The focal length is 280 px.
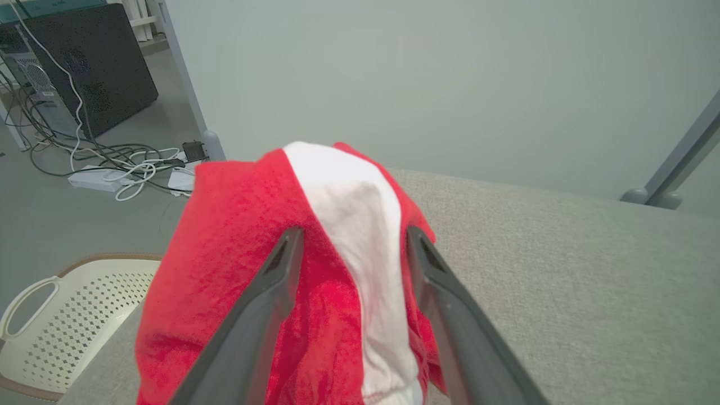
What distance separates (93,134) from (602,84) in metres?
1.606

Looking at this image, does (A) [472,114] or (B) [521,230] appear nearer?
(B) [521,230]

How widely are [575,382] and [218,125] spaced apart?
0.723 metres

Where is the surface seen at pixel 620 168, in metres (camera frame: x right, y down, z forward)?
(0.490, -0.052, 0.497)

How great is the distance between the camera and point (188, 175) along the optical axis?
2.859ft

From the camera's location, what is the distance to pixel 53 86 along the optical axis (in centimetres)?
90.4

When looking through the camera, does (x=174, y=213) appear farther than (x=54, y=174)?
No

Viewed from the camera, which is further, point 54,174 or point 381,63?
point 54,174

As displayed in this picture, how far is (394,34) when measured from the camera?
45.0cm

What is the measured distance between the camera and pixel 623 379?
0.476 ft

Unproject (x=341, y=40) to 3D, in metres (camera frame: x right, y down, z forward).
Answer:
(-0.029, -0.268, 0.473)

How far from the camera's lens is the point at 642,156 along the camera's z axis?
1.551 feet

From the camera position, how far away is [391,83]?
502 mm

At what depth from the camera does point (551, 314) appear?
0.184m

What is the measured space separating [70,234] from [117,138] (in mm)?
557

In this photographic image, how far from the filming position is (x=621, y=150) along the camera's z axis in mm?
477

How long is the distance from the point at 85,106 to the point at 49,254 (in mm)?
674

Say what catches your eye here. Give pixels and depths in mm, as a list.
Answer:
- dark computer case [84, 62]: 978 mm
- cream perforated basket [57, 314]: 466 mm
